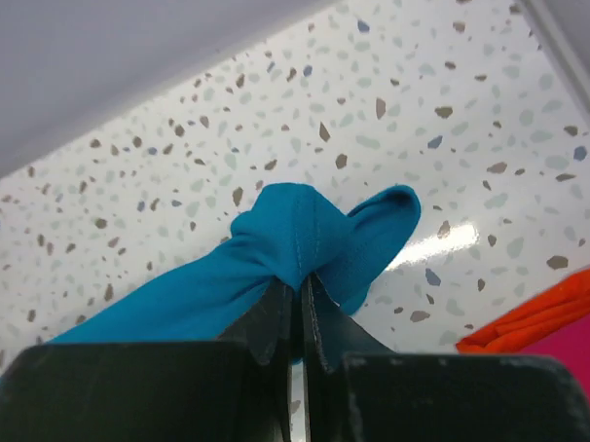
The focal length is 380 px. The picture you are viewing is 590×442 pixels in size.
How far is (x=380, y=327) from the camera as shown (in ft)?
1.372

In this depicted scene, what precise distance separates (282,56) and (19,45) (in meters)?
0.316

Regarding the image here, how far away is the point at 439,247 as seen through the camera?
1.366 ft

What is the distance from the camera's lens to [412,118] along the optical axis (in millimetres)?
453

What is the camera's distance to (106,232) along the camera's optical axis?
0.549 meters

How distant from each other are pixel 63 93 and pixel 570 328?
0.668 metres

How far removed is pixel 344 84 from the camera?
487 millimetres

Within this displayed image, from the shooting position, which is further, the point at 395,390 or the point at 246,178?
the point at 246,178

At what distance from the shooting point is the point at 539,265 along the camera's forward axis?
15.15 inches

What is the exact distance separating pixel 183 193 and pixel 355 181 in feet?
0.767

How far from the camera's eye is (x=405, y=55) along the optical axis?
0.470 metres

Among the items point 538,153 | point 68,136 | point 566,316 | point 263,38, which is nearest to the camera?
point 566,316

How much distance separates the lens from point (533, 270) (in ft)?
1.265

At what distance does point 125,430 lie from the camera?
29mm

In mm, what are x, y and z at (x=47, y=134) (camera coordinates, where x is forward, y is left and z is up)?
(606, 390, 136)

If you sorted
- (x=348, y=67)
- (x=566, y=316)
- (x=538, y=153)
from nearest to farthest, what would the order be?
(x=566, y=316)
(x=538, y=153)
(x=348, y=67)

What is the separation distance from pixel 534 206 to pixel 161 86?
517mm

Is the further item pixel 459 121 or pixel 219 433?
pixel 459 121

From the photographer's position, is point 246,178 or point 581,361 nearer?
point 581,361

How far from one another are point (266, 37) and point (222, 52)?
67 millimetres

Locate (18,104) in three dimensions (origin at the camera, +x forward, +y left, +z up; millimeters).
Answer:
(540, 386, 163)

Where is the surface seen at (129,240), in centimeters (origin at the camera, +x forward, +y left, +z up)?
(53.5, 23.0, -2.8)

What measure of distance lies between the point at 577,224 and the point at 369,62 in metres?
0.298
